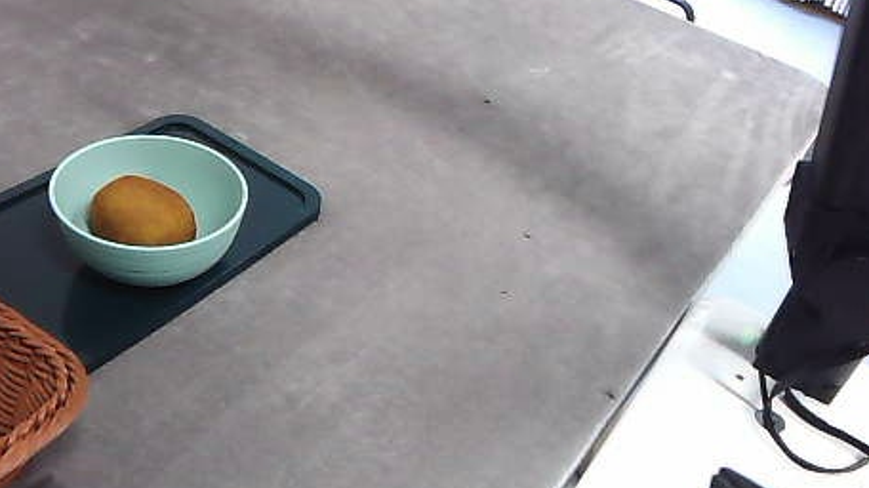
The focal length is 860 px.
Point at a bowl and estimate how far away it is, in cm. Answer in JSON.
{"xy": [183, 164], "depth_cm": 59.6}
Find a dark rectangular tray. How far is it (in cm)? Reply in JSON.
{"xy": [2, 241], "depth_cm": 57.3}
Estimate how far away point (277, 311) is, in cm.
56.9
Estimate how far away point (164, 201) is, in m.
0.557
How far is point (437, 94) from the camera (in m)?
0.813
